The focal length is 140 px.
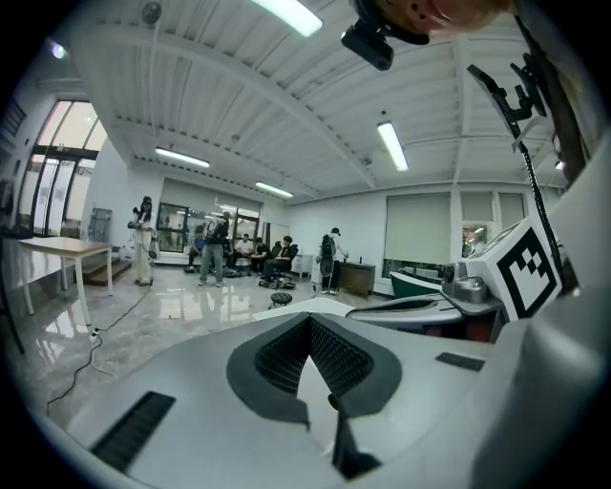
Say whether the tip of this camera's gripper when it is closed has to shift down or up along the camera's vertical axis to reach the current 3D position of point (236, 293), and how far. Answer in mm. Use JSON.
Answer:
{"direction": "down", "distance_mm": 955}

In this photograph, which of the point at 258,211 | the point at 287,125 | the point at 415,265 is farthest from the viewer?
the point at 258,211

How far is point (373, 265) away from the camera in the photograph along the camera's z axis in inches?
137.27

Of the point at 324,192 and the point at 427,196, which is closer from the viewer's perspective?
the point at 427,196

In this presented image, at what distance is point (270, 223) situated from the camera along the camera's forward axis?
526.3cm

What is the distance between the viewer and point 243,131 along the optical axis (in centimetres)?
204.5

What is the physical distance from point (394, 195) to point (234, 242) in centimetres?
515.5

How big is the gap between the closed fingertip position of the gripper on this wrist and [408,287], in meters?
2.890

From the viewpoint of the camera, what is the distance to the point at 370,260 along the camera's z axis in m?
3.550

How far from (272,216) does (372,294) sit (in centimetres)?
424.1

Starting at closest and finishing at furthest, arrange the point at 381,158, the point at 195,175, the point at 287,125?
the point at 287,125
the point at 381,158
the point at 195,175

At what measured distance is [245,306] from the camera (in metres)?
2.104

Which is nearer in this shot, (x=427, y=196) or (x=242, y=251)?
(x=427, y=196)

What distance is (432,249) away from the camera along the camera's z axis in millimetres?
2630

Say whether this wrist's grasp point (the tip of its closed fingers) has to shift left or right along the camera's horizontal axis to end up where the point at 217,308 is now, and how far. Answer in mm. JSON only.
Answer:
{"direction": "left", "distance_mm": 1339}

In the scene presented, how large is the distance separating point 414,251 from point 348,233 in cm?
178.1

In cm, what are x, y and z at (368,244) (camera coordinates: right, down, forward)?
(159.0, 7.1, 364.2)

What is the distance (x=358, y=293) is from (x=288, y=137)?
3.666m

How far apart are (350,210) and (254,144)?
297.5 cm

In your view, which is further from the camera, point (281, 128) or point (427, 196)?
point (427, 196)

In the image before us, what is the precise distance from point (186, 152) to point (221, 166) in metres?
1.019

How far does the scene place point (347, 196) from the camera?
13.558ft

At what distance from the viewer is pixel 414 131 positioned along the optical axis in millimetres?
1551

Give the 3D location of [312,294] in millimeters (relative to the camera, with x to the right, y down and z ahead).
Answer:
(112, 1168, 3051)

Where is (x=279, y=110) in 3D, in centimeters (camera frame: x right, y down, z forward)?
(-40.1, -185.9, 161.5)

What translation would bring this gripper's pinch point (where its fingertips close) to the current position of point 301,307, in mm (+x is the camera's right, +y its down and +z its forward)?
(-59, 475, 991)

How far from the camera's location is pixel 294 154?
2.719 metres
